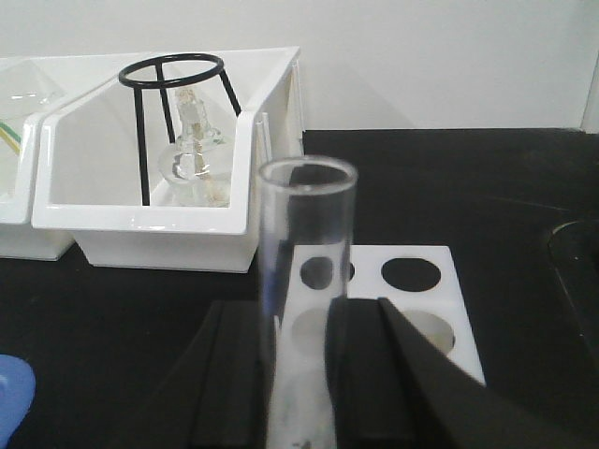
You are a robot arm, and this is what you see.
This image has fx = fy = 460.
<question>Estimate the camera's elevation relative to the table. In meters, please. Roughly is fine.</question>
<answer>about 0.22 m</answer>
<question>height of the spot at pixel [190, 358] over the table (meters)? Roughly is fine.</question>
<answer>about 0.15 m</answer>
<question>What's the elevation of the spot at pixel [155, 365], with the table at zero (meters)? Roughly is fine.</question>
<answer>about 0.00 m</answer>
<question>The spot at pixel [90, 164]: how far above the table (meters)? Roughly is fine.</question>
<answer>about 0.07 m</answer>
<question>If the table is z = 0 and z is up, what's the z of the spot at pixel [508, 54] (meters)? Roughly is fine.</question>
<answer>about 0.08 m</answer>
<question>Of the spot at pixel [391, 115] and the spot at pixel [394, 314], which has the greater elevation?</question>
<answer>the spot at pixel [394, 314]</answer>
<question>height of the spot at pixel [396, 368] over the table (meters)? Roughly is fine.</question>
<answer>about 0.15 m</answer>
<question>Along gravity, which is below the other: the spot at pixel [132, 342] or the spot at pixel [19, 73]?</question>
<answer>the spot at pixel [132, 342]</answer>
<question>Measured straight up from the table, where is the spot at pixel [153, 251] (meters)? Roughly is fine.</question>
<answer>about 0.02 m</answer>
